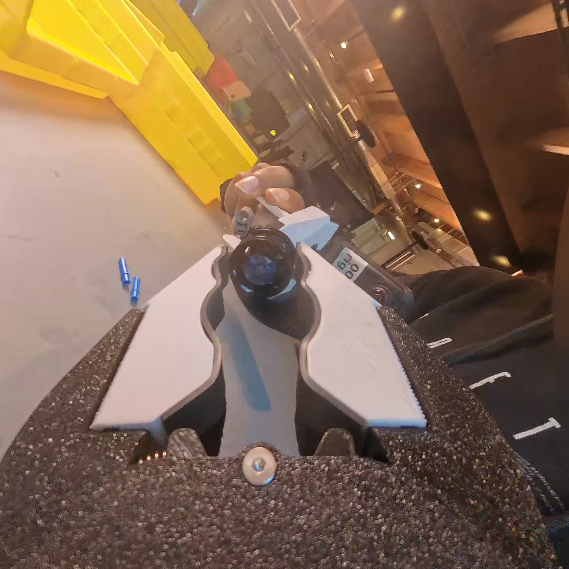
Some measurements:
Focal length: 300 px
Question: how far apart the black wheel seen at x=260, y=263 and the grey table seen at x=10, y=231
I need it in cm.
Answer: 14.8 cm

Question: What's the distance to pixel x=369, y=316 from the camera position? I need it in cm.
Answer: 9.3 cm

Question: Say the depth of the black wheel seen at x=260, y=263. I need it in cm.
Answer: 13.6 cm

